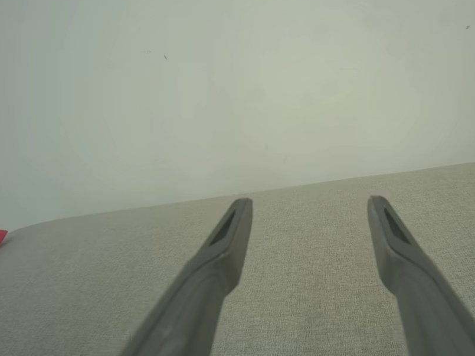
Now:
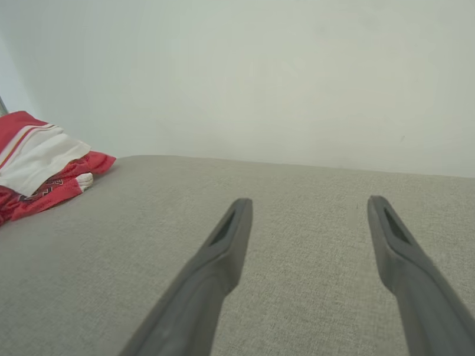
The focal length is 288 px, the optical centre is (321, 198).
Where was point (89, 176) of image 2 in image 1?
out of view
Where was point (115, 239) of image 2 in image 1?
[16, 297]
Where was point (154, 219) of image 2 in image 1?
[52, 273]
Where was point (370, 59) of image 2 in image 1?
[238, 104]
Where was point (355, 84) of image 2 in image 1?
[231, 125]
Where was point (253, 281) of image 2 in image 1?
[143, 294]
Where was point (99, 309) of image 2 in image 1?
[8, 351]
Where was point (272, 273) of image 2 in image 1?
[158, 284]
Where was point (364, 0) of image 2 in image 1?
[221, 59]
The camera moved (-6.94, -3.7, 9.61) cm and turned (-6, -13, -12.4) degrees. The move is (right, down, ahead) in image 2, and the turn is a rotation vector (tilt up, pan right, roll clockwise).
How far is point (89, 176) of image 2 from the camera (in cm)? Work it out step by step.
In image 1: out of view, so can't triangulate
Depth by eye ≈ 43.6 cm
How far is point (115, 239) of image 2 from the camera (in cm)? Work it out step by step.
In image 1: (16, 297)
Lens distortion: too large to triangulate
Depth by eye ≈ 30.6 cm
